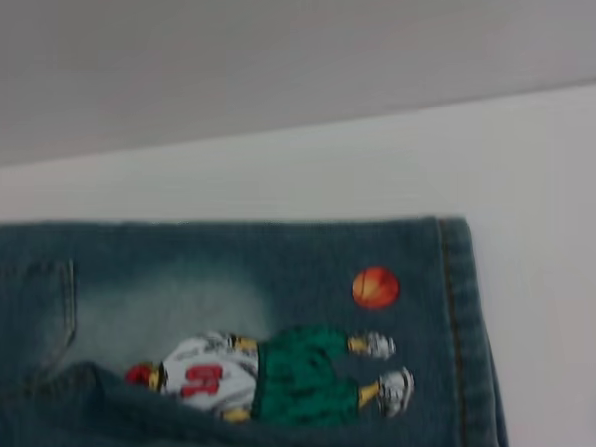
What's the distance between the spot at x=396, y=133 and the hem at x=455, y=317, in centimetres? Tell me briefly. Just about 15.6 centimeters.
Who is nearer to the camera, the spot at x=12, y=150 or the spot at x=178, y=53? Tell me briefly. The spot at x=178, y=53, by the look of it.
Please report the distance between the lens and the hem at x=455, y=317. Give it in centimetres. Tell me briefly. 32.2 centimeters, roughly.
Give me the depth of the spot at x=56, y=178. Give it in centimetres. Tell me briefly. I'd say 49.7 centimeters.
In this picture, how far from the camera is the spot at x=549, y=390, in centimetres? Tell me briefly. Looks like 28.9 centimeters.
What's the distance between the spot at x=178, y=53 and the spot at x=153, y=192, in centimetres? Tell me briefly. I'd say 10.3 centimeters.
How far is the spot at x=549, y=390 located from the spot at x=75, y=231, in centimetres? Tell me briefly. Straight line: 32.4 centimeters.
